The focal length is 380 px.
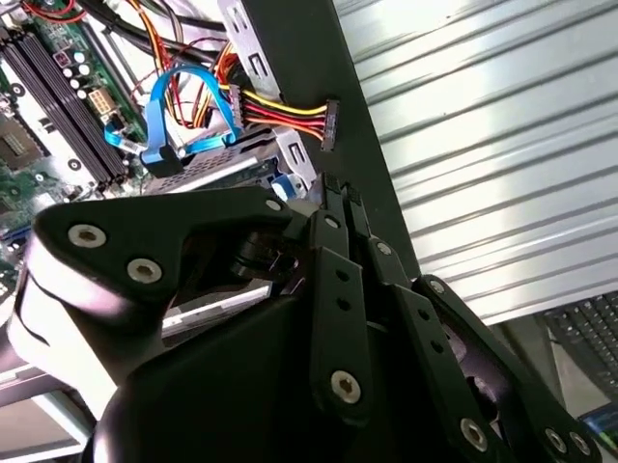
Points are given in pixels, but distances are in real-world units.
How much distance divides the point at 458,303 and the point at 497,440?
53 millimetres

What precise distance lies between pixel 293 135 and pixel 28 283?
0.493 feet

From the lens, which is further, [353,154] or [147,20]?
[147,20]

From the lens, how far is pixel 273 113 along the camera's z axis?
19.0cm

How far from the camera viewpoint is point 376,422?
0.230 feet

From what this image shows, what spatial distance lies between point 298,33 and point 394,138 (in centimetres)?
22.5

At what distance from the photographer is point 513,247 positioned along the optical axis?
0.445 m

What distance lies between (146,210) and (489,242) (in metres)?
0.434

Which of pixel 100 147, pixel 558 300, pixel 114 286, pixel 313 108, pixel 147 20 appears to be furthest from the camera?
pixel 558 300

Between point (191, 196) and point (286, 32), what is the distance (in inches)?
4.41

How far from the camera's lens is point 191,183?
0.240 meters

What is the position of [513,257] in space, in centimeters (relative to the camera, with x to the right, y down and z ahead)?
(24.3, 3.2, 44.9)

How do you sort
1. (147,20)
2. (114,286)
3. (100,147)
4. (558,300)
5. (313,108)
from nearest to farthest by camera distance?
1. (114,286)
2. (313,108)
3. (147,20)
4. (100,147)
5. (558,300)

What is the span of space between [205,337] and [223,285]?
1.49 inches

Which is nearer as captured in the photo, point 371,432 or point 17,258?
point 371,432

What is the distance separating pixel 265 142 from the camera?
0.263 metres

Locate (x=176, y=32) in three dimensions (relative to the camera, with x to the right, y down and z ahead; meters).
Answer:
(-0.103, -0.155, 0.296)

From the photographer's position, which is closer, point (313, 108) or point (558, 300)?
point (313, 108)

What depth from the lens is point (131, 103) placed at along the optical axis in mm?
347

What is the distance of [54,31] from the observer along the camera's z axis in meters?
0.310

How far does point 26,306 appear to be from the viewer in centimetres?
7.4

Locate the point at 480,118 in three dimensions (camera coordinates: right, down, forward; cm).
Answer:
(16.7, -10.8, 36.8)

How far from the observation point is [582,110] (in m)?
0.362
